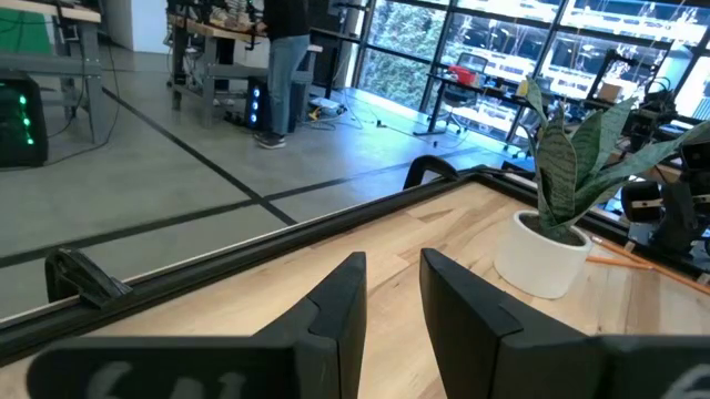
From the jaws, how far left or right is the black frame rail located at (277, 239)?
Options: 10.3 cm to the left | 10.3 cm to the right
10.3 cm to the left
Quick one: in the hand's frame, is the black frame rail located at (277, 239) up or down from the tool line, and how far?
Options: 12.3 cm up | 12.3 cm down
12.3 cm down
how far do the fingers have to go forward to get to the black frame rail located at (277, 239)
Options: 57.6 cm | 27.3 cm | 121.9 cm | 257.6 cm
27.3 cm
